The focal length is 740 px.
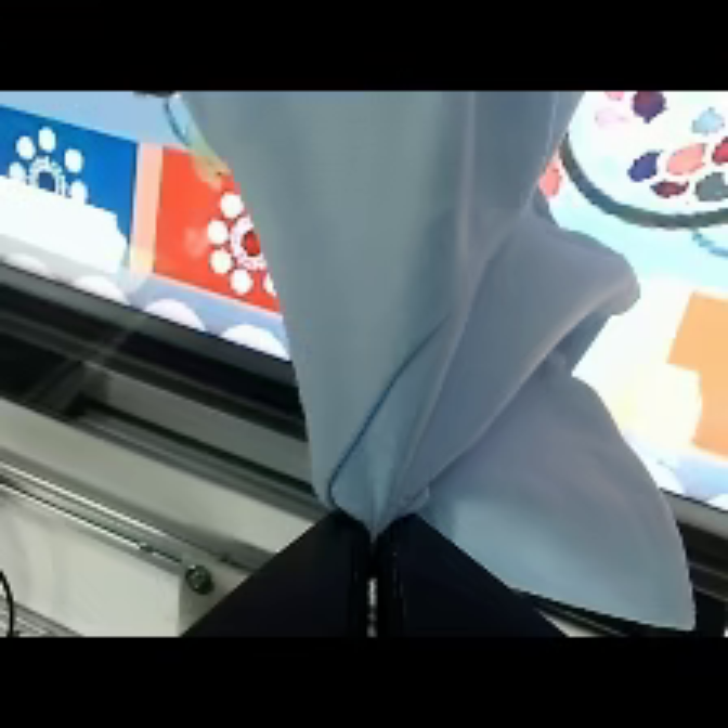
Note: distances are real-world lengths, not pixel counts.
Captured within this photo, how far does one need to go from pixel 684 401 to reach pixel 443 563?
0.952 feet

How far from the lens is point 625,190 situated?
0.345 meters

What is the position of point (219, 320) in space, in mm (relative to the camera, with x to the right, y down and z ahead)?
(-60, -51, 450)

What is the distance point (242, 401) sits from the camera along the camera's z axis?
46.0cm

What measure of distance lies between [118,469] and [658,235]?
1.143ft

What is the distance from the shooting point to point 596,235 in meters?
0.356

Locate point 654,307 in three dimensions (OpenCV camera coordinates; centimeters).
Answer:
(16.1, -4.7, 35.8)

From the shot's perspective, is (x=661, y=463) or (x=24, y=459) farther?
(x=24, y=459)

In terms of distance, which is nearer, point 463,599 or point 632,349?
point 463,599

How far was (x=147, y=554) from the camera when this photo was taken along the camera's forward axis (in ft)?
1.633

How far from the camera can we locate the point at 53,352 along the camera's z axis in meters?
0.509

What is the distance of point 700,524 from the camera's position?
1.248ft

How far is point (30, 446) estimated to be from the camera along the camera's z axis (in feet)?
1.707

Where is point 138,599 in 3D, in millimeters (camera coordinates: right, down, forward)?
(-125, 135, 515)

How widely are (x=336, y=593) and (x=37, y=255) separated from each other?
439 mm

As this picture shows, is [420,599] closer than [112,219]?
Yes

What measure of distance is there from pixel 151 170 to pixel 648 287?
27.8cm

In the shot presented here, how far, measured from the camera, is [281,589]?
11.3cm

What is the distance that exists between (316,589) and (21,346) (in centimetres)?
45.7

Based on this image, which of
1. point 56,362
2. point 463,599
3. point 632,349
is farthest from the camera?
point 56,362

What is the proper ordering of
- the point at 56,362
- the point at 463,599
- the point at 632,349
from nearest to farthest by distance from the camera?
the point at 463,599 < the point at 632,349 < the point at 56,362

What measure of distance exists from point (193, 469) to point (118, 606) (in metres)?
0.129

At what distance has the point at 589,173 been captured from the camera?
349mm
